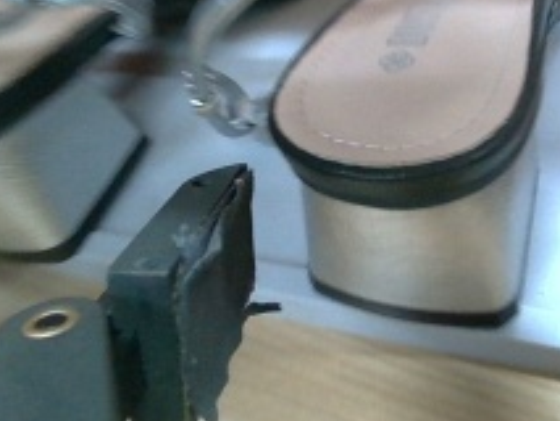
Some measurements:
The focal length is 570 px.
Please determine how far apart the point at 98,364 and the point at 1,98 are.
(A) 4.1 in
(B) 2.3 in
A
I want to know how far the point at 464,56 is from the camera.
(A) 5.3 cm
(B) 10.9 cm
B
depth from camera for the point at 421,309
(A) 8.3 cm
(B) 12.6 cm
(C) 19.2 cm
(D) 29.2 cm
B
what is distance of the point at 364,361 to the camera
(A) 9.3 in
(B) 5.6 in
B
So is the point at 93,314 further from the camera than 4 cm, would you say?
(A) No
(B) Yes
B
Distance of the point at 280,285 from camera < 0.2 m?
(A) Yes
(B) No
A
